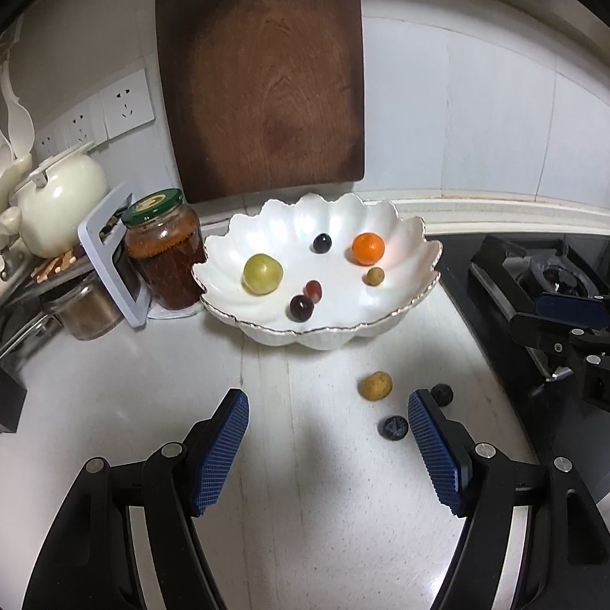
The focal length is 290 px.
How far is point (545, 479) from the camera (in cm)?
5.8
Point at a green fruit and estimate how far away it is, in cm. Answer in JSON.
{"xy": [262, 272], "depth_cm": 32.7}
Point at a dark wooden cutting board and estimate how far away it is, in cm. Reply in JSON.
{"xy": [262, 81], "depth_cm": 26.9}
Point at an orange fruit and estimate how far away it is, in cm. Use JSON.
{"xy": [369, 246], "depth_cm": 36.2}
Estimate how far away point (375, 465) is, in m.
0.214
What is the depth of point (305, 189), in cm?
42.6
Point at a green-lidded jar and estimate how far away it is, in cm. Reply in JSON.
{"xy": [163, 238], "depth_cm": 28.2}
